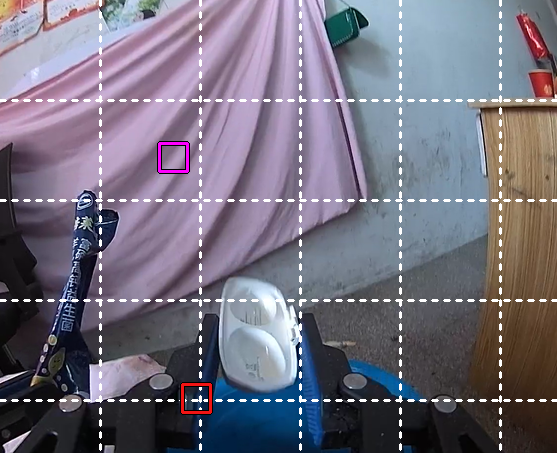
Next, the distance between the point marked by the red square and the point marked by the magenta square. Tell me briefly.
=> Estimated: 39.6 inches.
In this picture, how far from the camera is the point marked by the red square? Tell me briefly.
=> Close to 2.8 inches.
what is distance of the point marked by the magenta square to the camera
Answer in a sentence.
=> I'd say 38.4 inches.
